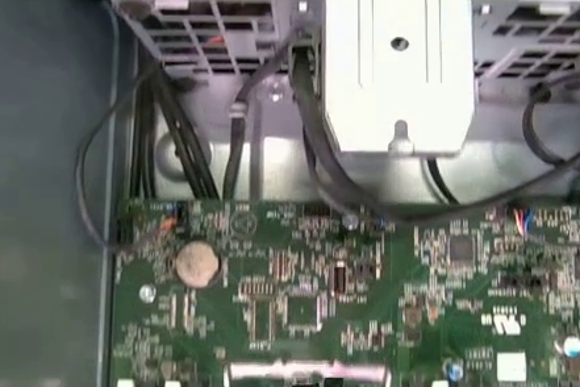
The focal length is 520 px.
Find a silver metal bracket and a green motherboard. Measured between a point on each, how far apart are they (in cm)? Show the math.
Silver metal bracket: pixel (399, 33), depth ≈ 17.0 cm
Green motherboard: pixel (530, 352), depth ≈ 23.8 cm
Difference across the image ≈ 14.6 cm
Depth difference = 23.8 - 17.0 = 6.8 cm
Straight-line distance = sqrt(difference across the image^2 + depth difference^2) = sqrt(14.6^2 + 6.8^2) = 16.1 cm
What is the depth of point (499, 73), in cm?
24.8
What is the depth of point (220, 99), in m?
0.27
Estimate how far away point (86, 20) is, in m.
0.21
